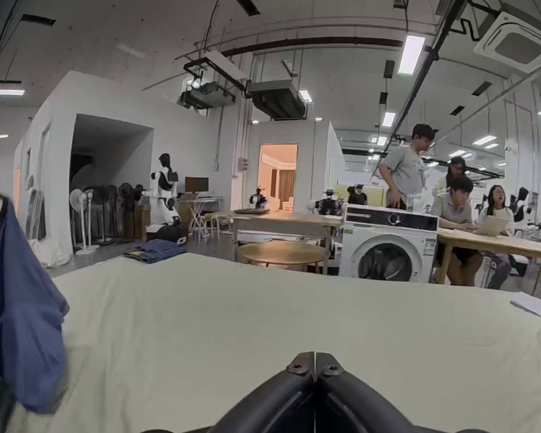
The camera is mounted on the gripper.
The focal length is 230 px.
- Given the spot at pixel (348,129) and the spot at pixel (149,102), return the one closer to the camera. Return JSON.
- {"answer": "spot at pixel (149,102)"}
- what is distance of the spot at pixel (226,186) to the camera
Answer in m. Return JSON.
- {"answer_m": 6.29}
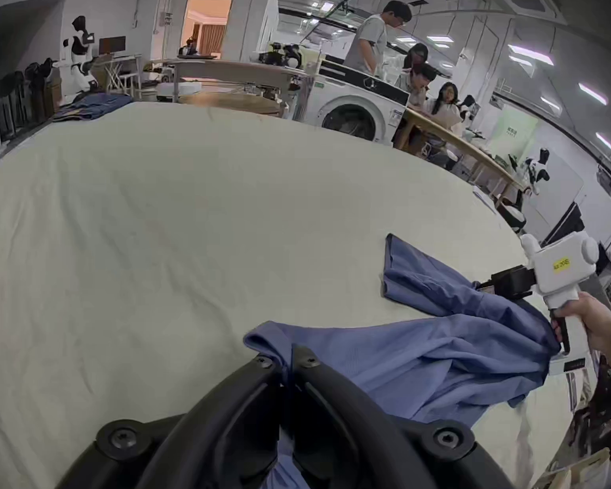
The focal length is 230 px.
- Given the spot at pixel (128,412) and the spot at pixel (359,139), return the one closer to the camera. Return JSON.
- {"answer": "spot at pixel (128,412)"}
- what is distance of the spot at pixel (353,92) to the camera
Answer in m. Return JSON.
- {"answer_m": 1.07}
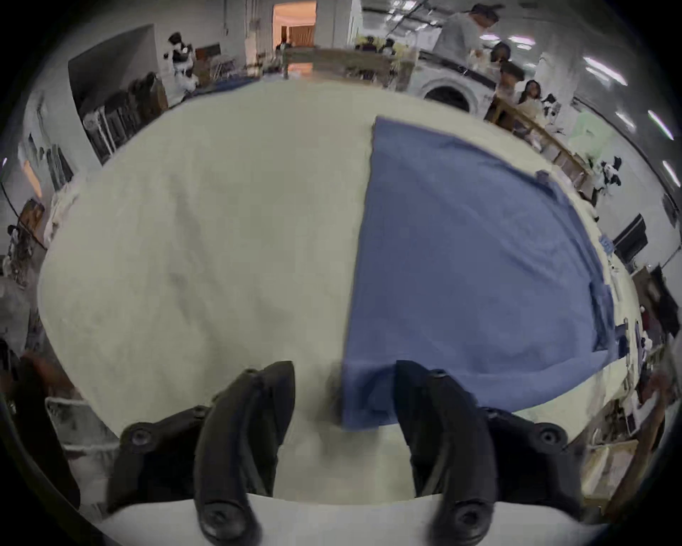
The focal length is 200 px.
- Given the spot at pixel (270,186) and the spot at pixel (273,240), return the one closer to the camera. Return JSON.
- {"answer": "spot at pixel (273,240)"}
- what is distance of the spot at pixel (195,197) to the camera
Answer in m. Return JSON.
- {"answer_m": 0.18}
